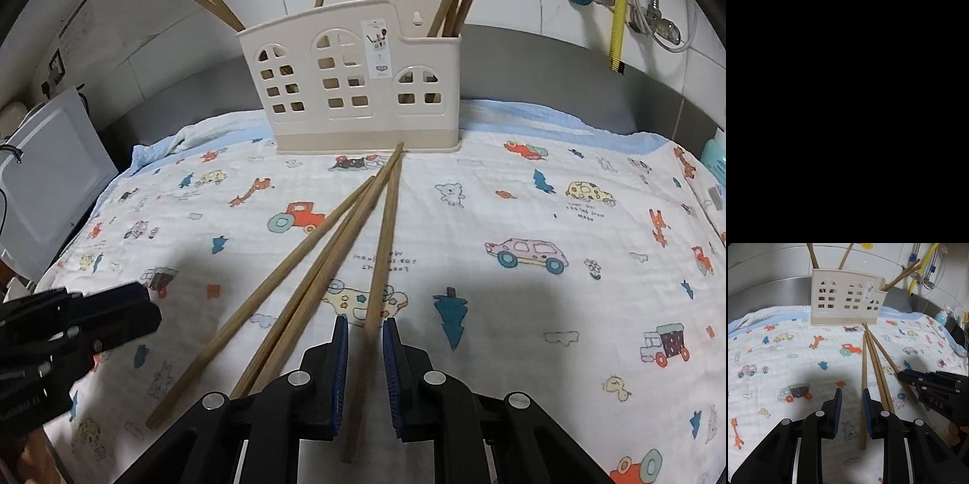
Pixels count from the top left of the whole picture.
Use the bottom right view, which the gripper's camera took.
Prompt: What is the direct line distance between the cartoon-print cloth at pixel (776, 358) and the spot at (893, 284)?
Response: Around 0.313 meters

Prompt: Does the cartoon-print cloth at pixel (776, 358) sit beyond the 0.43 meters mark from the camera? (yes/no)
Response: No

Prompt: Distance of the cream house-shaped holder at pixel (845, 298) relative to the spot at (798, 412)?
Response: Around 0.244 meters

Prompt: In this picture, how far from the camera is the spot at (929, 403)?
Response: Around 0.104 meters

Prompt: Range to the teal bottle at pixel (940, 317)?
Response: Around 0.395 meters

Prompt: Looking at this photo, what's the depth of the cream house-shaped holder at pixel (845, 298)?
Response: Around 0.232 meters

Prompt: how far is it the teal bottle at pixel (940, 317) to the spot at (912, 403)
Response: Around 0.513 meters

